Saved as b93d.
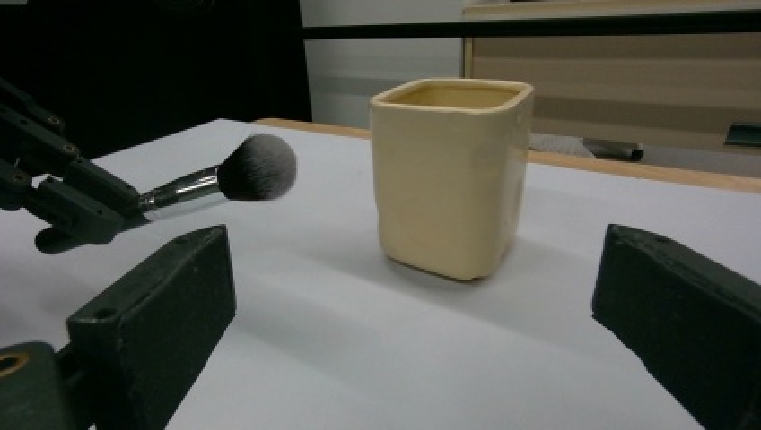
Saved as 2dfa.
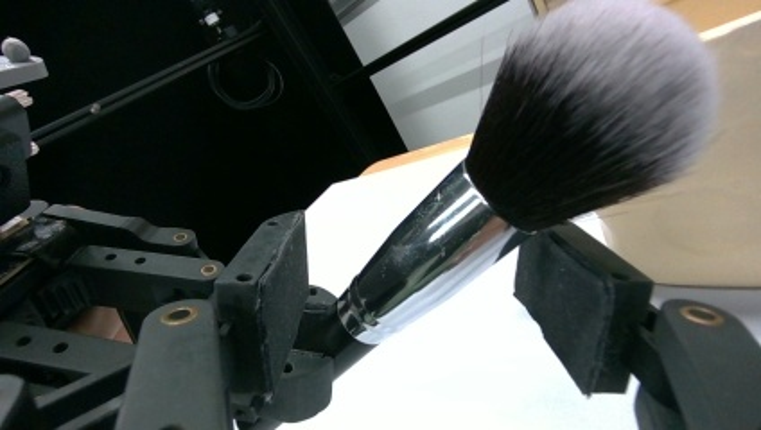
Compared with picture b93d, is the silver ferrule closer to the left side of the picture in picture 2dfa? no
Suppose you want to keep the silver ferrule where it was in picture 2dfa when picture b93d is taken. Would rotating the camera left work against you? no
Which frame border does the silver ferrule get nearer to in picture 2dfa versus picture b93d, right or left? right
